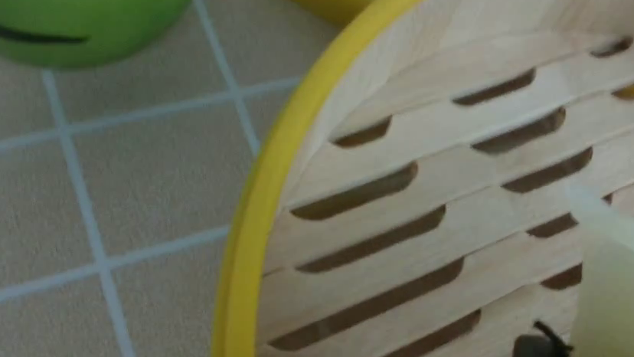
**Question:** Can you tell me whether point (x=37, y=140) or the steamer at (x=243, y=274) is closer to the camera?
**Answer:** The steamer at (x=243, y=274)

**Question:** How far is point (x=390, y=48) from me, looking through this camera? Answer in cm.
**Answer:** Approximately 18.8 cm

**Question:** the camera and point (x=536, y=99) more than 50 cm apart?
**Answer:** No

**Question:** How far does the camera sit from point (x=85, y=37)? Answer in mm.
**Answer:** Approximately 185 mm

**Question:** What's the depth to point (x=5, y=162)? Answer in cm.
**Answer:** Approximately 20.3 cm

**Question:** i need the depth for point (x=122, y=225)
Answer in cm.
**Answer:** Approximately 20.0 cm

